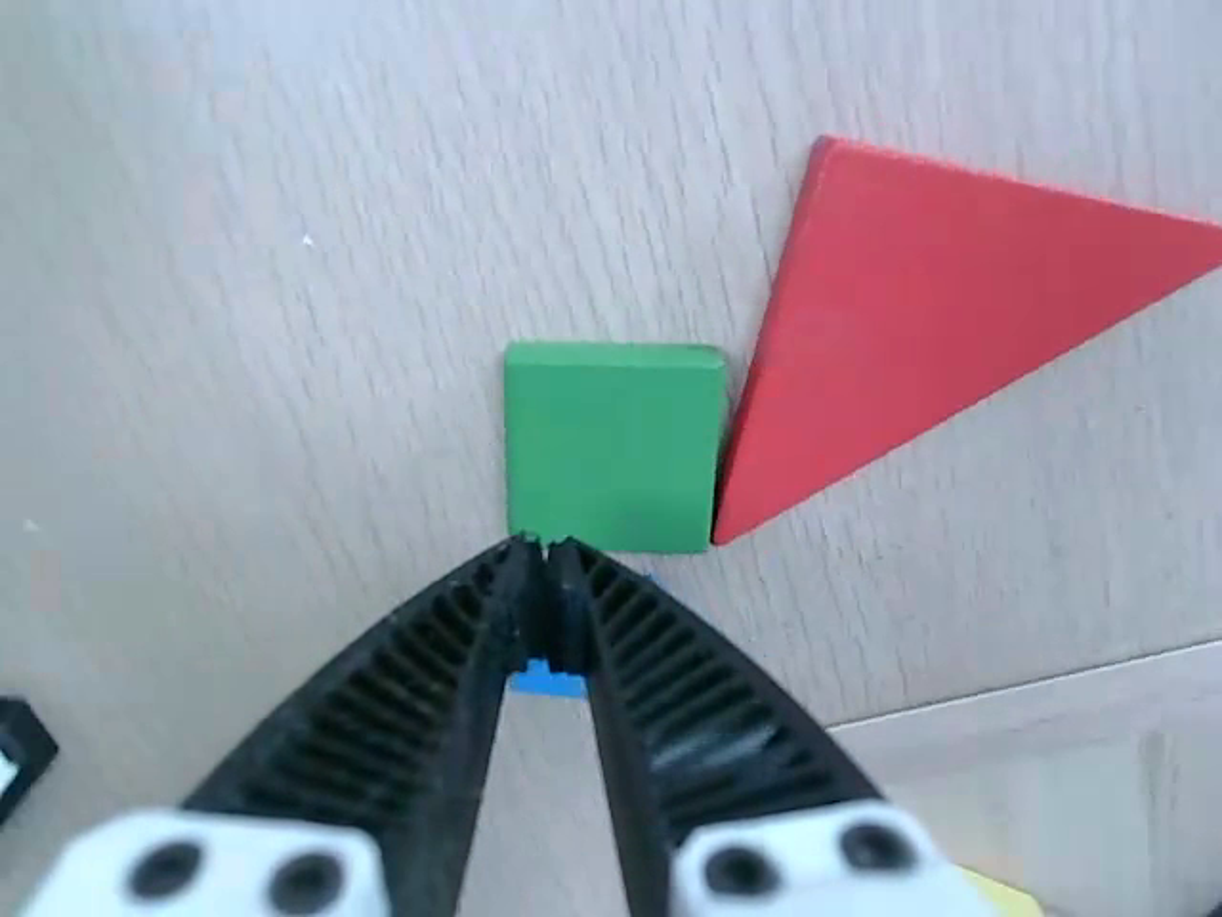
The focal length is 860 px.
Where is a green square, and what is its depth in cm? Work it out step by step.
Location: (617, 444)
Opposite edges: (504, 444), (720, 450)
Size in the image = sqrt((720 - 504)^2 + (450 - 444)^2) = 216 px
True size: about 3.6 cm
Depth = focal length * true size / size in the image = 860 * 3.6 / 216 = 14.3 cm
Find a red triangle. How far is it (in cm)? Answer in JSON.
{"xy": [946, 308], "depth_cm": 13.7}
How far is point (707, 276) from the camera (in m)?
0.142
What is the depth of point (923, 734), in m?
0.175
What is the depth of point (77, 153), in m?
0.134
